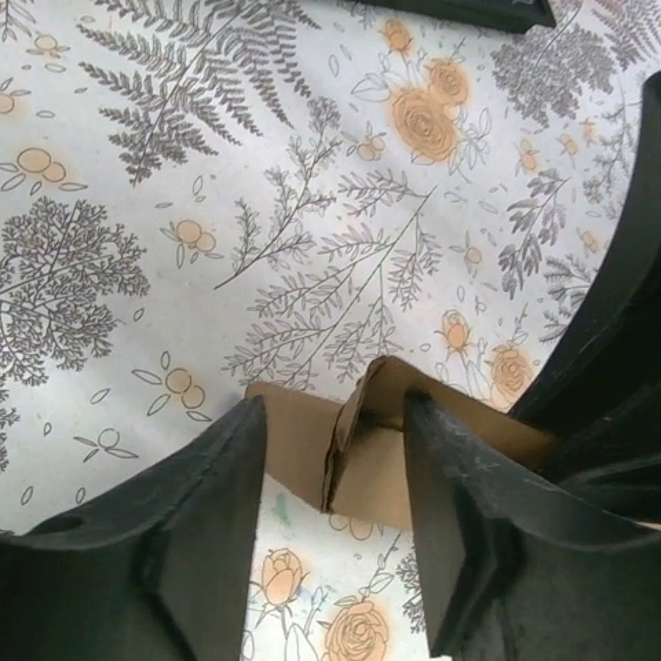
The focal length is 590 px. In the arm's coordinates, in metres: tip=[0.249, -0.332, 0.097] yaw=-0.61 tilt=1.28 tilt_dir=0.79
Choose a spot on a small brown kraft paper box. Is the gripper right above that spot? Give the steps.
Small brown kraft paper box: at (332, 441)
Spot straight below the gripper: (327, 415)
Gap right in the picture ≈ 0.004 m
Gap up in the picture ≈ -0.006 m
Picture right, in the arm's axes = (cos(yaw), sin(yaw)) = (cos(-0.61), sin(-0.61)) = (0.820, -0.573)
Picture up, in the arm's axes = (-sin(yaw), cos(yaw)) = (0.573, 0.820)
Move = gap right × picture right + gap up × picture up = 0.004 × (0.820, -0.573) + (-0.006) × (0.573, 0.820) = (0.000, -0.007) m
New position = tip + move = (0.249, -0.332) + (0.000, -0.007) = (0.249, -0.339) m
Length of the move = √(0.000² + (-0.007)²) = 0.007 m
Lined up (within 0.02 m)? 0.007 < 0.02, so yes
